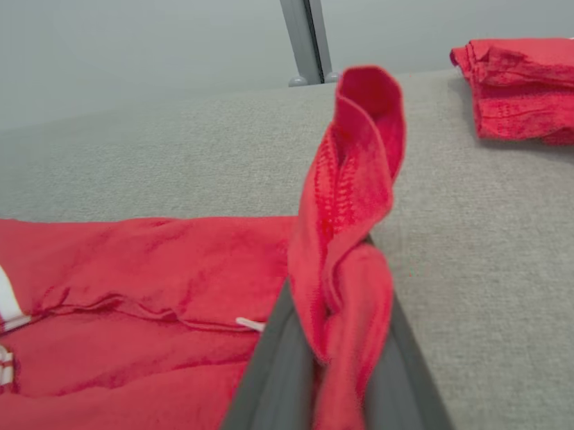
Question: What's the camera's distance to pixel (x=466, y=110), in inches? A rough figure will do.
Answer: 10 in.

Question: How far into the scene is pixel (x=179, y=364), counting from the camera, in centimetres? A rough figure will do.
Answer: 16 cm.

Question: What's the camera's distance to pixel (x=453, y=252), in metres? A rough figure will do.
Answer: 0.17 m.

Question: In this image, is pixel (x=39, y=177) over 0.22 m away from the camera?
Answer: Yep.

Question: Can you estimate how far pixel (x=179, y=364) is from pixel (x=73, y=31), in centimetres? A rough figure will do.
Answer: 75 cm.

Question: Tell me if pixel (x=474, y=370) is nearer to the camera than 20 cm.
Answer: Yep.

